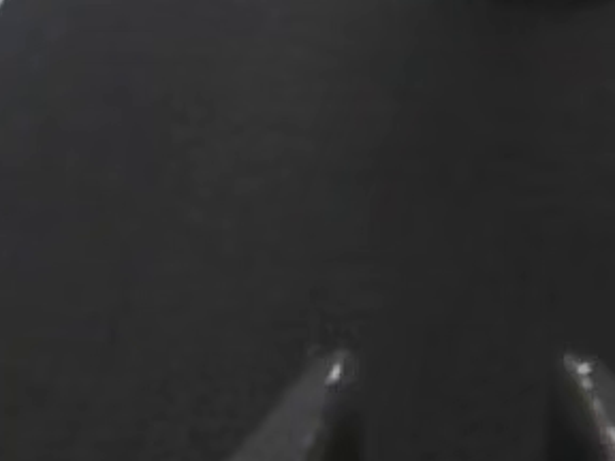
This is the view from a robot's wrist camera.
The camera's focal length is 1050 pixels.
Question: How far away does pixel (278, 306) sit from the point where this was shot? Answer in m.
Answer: 0.335 m

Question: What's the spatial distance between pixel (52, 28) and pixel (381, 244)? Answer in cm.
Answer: 17.4 cm

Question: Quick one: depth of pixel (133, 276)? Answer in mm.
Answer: 348 mm

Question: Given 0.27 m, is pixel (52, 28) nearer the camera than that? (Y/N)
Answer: N

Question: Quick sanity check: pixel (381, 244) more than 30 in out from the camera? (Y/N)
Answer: N

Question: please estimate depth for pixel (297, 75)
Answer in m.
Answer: 0.397 m

